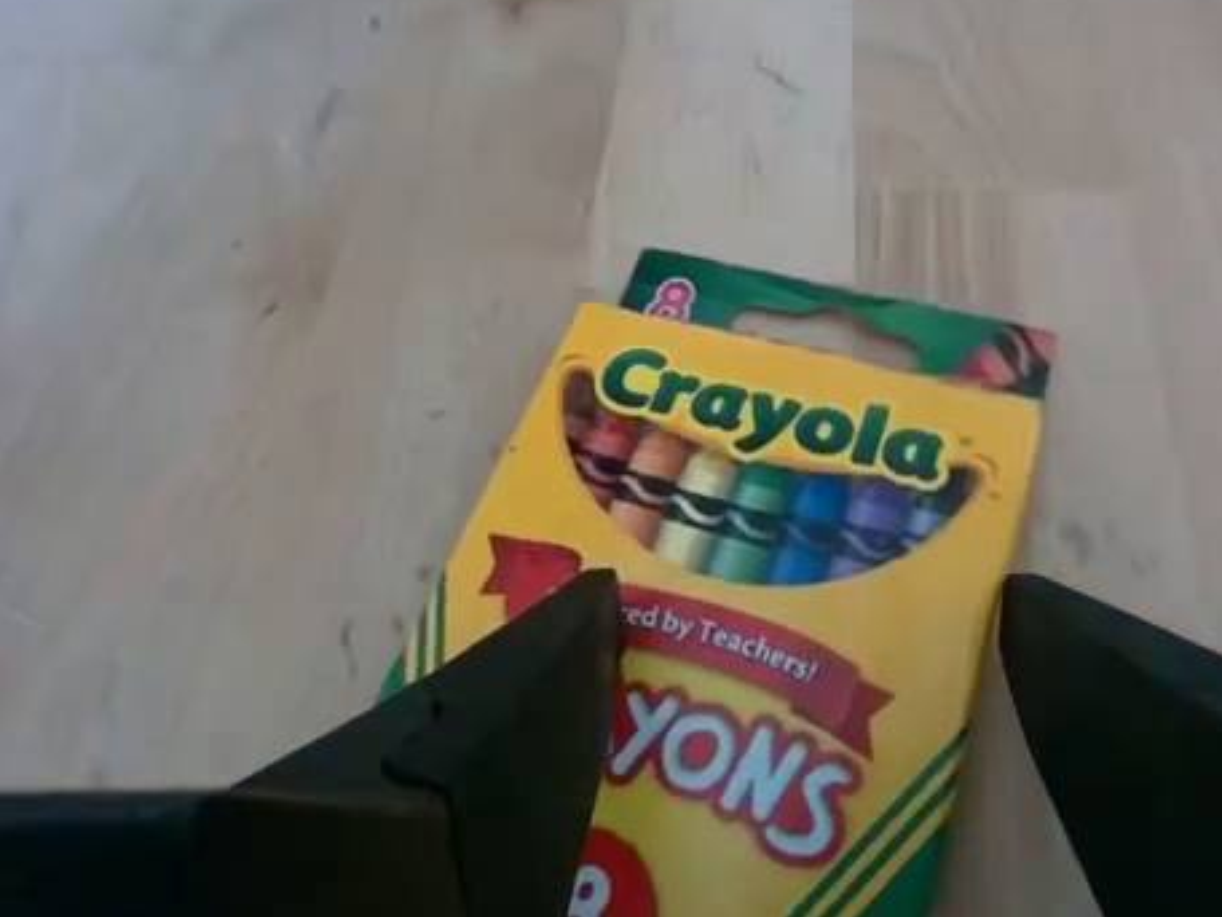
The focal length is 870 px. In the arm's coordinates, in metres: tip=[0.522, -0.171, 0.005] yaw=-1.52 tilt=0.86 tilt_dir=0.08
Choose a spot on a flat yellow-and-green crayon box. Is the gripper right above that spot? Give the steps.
Flat yellow-and-green crayon box: at (765, 604)
Spot straight below the gripper: (810, 602)
Gap right in the image ≈ -0.005 m
Gap up in the image ≈ -0.003 m
Image right, in the arm's axes = (cos(yaw), sin(yaw)) = (cos(-1.52), sin(-1.52)) = (0.051, -0.999)
Image up, in the arm's axes = (-sin(yaw), cos(yaw)) = (0.999, 0.051)
Move = gap right · image right + gap up · image up = -0.005 · (0.051, -0.999) + (-0.003) · (0.999, 0.051) = (-0.003, 0.005) m
Goal = tip + move = (0.522, -0.171) + (-0.003, 0.005) = (0.519, -0.166) m
Distance to move = √((-0.003)² + 0.005²) = 0.006 m
Lined up (within 0.02 m)? 0.006 < 0.02, so yes
